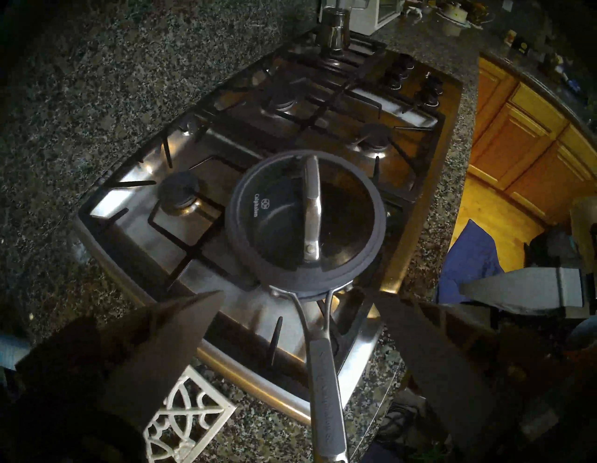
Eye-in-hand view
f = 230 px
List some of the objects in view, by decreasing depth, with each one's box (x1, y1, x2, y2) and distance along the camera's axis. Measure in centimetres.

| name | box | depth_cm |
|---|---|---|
| blue cloth | [436, 219, 504, 304] | 126.6 |
| wooden cabinet | [473, 58, 517, 143] | 95.9 |
| stainless steel gas cooktop | [76, 32, 461, 423] | 31.6 |
| white metal trivet | [143, 366, 236, 463] | 22.9 |
| saucepan with glass lid | [225, 150, 386, 462] | 20.6 |

